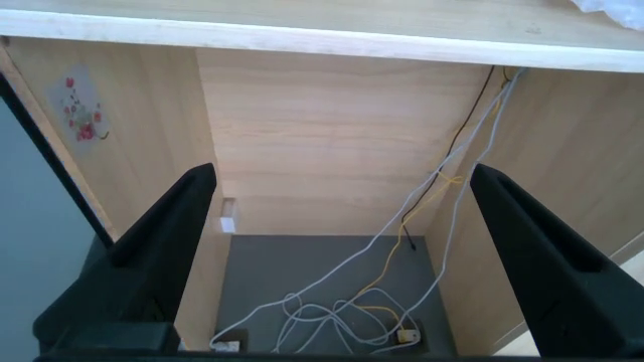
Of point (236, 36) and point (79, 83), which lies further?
point (79, 83)

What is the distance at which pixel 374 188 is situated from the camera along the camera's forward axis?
1092 millimetres

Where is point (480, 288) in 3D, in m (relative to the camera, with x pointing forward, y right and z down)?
(0.940, 0.435, 0.269)

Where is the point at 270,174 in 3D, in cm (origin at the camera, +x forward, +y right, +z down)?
(101.7, -15.8, -4.7)

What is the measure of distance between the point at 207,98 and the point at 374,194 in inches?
23.11

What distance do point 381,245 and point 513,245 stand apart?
3.804 feet

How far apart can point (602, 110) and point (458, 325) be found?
28.42 inches

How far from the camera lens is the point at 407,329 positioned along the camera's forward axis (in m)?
1.072

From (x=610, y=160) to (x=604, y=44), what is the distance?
1.451 feet

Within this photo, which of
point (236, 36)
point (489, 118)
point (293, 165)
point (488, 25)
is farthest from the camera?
point (293, 165)

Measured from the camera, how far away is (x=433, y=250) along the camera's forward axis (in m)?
1.210

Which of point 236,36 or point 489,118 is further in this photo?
point 489,118

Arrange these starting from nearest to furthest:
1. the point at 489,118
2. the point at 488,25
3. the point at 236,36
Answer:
the point at 236,36 < the point at 488,25 < the point at 489,118

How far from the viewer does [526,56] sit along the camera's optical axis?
0.780 ft

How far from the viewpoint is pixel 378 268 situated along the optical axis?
118.7 centimetres

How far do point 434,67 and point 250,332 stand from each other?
0.901 metres

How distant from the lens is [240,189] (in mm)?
1057

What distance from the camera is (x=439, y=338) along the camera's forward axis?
107.3 cm

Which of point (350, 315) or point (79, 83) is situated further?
point (350, 315)

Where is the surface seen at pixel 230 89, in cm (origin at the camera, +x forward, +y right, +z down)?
(80.6, -21.9, -24.0)

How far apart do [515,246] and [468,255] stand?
981 mm

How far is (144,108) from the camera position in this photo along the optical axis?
486mm

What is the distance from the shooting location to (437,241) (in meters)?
1.184
